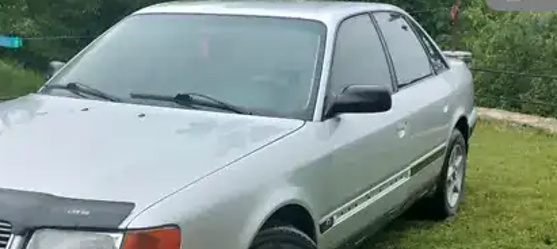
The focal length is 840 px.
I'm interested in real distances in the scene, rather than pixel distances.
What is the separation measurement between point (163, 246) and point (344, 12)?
2.18 metres

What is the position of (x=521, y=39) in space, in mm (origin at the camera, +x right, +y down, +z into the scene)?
(5423, -1889, 19555)

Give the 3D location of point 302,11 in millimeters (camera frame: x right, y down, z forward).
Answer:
(119, -567, 4269)

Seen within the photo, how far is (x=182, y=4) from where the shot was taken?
4549 mm

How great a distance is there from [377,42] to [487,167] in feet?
10.9

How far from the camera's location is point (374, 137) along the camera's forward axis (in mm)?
4047

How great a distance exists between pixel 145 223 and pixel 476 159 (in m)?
5.90

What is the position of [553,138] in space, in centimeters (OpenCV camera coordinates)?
(298, 16, 944)

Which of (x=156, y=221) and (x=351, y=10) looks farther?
(x=351, y=10)

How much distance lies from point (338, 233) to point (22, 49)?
33411 mm

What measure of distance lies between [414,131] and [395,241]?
853 millimetres

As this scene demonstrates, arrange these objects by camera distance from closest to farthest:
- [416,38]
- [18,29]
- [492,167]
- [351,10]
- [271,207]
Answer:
[271,207] → [351,10] → [416,38] → [492,167] → [18,29]

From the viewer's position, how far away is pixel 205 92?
12.2ft

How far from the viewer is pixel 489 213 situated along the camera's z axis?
234 inches

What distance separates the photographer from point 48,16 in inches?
1365

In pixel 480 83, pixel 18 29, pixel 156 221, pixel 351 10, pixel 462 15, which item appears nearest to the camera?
pixel 156 221

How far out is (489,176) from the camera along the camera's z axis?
7158 mm

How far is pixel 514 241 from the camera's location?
5232 mm

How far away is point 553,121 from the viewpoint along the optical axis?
1021 cm

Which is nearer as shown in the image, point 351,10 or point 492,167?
point 351,10

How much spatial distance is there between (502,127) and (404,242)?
5.43m

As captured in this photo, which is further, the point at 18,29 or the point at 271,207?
the point at 18,29

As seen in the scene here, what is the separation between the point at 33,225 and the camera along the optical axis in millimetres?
2472
